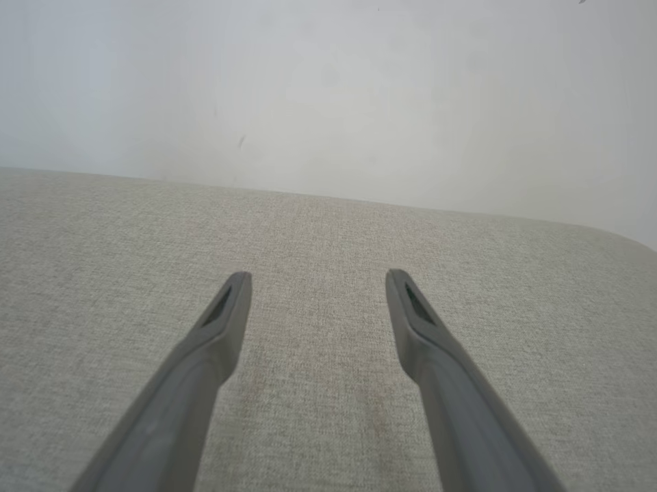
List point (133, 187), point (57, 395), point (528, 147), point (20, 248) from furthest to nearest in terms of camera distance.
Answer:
point (528, 147) > point (133, 187) > point (20, 248) > point (57, 395)

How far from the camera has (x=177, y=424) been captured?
0.062 metres

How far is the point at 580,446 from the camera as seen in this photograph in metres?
0.134

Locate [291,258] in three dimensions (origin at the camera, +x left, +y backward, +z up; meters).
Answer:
(0.025, -0.224, -0.008)

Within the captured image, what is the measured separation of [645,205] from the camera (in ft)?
1.551

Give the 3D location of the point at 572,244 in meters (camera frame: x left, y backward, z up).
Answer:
(-0.224, -0.303, 0.001)

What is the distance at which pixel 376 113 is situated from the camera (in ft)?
1.450

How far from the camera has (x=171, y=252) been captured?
21.5cm

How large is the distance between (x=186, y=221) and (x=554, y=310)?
10.40 inches

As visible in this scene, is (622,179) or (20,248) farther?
(622,179)

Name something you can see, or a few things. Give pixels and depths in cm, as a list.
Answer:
- pale wall [330, 89]: 43.2 cm

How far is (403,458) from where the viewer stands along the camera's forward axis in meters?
0.123

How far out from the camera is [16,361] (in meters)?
0.138

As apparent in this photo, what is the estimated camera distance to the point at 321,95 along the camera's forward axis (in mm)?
436

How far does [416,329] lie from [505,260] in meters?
0.208

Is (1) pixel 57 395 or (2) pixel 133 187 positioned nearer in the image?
(1) pixel 57 395

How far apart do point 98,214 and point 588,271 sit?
382mm

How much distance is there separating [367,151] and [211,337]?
421mm
